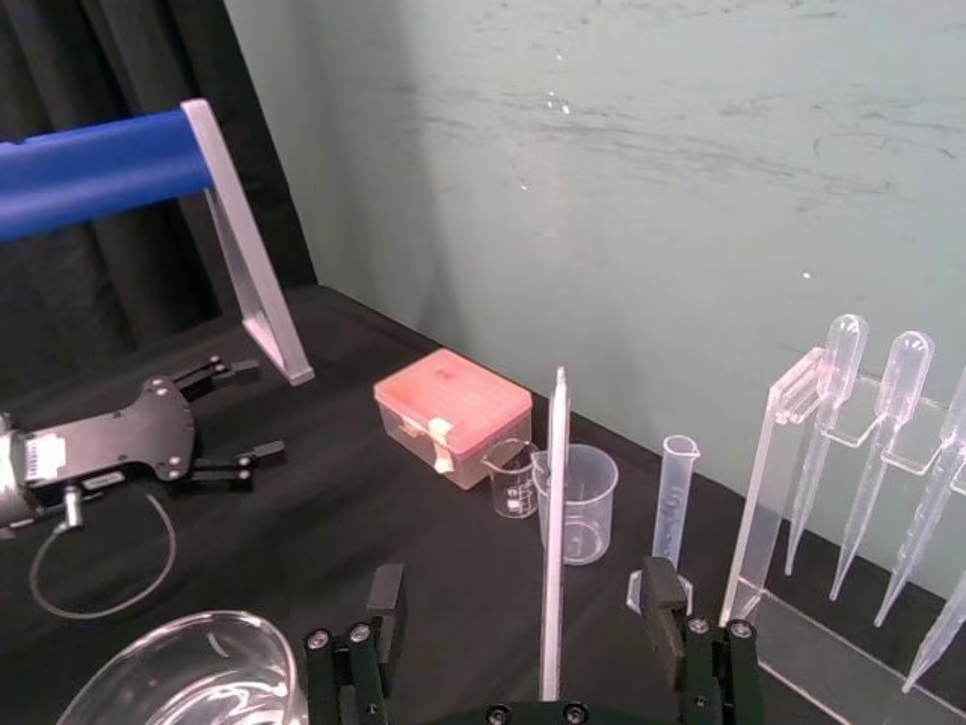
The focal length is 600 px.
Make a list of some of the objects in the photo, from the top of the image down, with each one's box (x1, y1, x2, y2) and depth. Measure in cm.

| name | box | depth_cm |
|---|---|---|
| plastic transfer pipette | [785, 314, 868, 575] | 23.4 |
| plastic transfer pipette | [830, 331, 933, 600] | 22.1 |
| clear acrylic pipette rack | [720, 347, 966, 725] | 33.1 |
| pink plastic box | [374, 349, 533, 489] | 48.9 |
| clear plastic beaker | [483, 438, 537, 518] | 45.6 |
| clear plastic beaker | [533, 444, 619, 565] | 41.6 |
| clear plastic beaker | [57, 610, 306, 725] | 28.0 |

